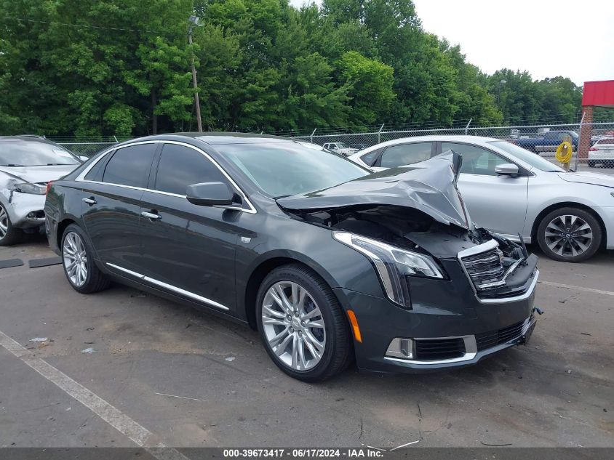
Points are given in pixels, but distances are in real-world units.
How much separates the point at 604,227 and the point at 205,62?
32.3 metres

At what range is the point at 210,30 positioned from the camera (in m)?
36.2

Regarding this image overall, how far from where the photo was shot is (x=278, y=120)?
126ft

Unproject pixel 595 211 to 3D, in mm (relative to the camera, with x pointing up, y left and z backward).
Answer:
(225, -3447, -6014)

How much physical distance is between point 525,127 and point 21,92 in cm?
2782

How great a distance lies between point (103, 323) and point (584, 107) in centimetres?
3273

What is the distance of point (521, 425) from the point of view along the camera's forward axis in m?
2.74

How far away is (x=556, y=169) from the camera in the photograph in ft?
21.7

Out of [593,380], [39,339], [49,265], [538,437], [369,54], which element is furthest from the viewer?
[369,54]

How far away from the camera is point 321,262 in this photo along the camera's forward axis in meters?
2.97

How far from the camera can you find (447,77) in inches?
2229

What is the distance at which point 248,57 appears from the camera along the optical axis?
124 feet

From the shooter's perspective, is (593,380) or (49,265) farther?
(49,265)

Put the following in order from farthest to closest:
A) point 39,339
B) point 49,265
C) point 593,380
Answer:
point 49,265, point 39,339, point 593,380

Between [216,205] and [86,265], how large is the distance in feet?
7.04

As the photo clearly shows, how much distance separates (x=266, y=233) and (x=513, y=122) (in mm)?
82066

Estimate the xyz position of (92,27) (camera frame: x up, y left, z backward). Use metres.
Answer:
(11.95, 12.62, -29.63)

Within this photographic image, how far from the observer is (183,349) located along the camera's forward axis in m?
3.78

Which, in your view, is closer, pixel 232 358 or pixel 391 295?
pixel 391 295

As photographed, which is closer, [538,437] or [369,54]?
[538,437]

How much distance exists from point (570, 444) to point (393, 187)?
5.63 feet

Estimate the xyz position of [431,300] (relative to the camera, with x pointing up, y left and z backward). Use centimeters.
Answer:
(-39, -69, -281)

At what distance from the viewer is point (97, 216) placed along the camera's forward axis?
4651 mm
